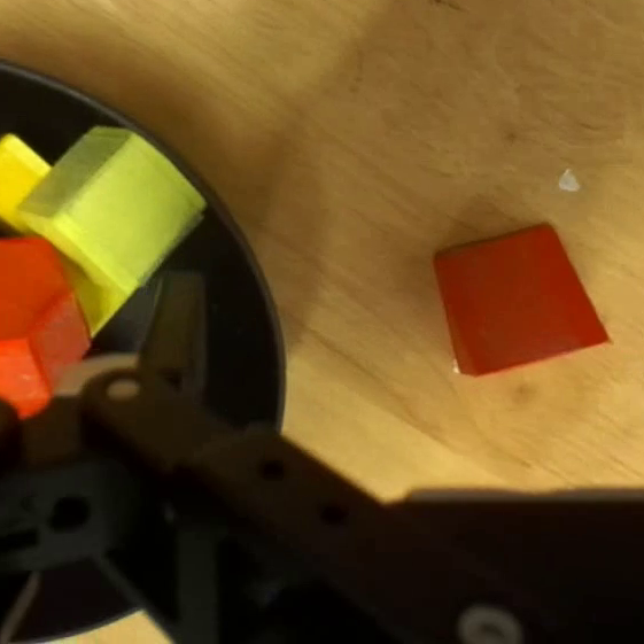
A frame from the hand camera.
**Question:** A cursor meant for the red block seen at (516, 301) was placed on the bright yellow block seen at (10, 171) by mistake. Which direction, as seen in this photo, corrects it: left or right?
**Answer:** right

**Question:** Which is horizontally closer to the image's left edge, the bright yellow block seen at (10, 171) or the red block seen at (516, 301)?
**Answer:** the bright yellow block

